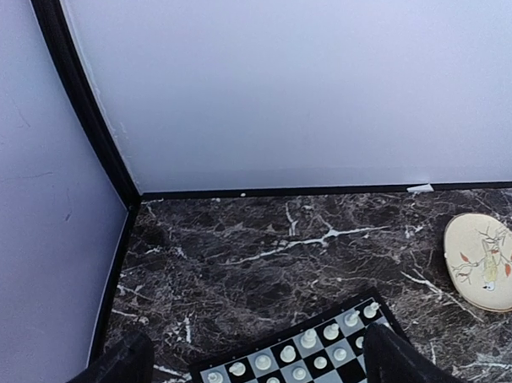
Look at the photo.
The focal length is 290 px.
Input: Estimate how much forward motion is left before the fingertips draw even with the small square black-and-silver checkered chessboard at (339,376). [meters]
Output: 0.120
Input: What translation, sideways and vertical only, points the jaws at the small square black-and-silver checkered chessboard? [meters]
Output: right by 0.106, then down by 0.246
